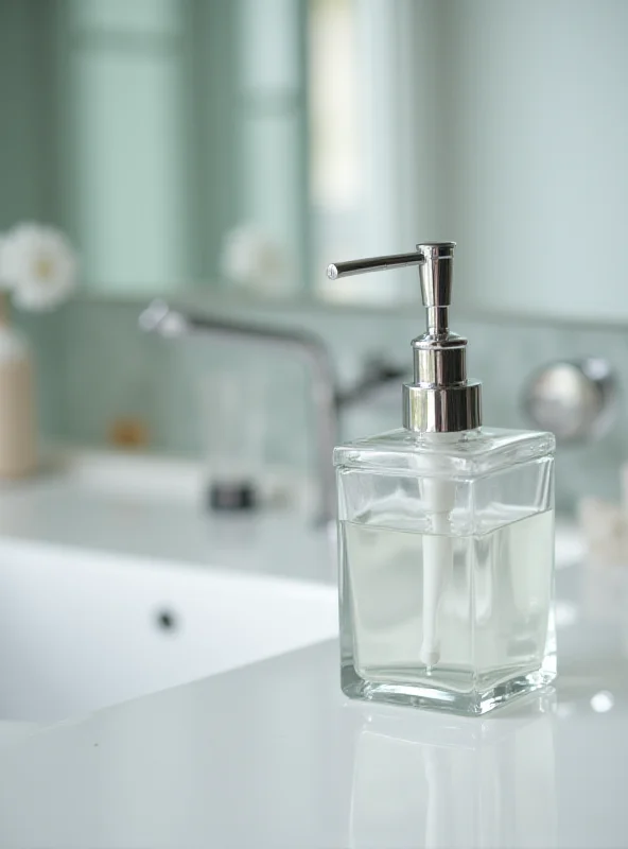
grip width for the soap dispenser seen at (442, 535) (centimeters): 8.0
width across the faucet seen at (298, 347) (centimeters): 12.3
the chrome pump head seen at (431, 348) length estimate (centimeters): 6.9
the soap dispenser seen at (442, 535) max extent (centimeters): 17.7
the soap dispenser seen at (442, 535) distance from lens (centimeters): 80.4
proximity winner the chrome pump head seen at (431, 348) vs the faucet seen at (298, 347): chrome pump head
